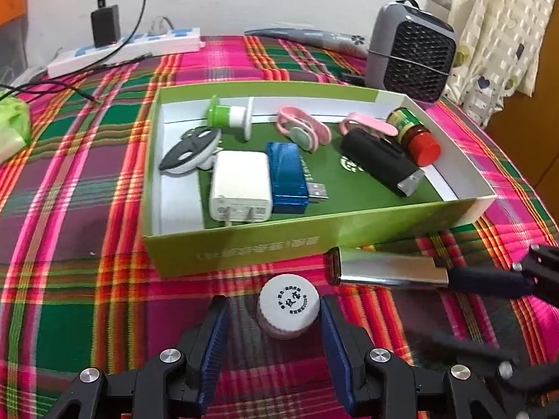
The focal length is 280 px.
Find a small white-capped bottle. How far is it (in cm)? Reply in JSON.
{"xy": [288, 312], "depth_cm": 11.3}
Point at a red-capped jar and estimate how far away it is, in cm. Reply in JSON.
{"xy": [414, 133], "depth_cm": 20.5}
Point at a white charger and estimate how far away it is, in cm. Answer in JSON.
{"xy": [241, 187], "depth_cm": 14.5}
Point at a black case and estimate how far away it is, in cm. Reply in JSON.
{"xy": [380, 162], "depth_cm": 18.6}
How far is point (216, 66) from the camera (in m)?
0.302
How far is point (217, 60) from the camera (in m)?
0.318
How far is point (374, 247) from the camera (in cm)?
15.8
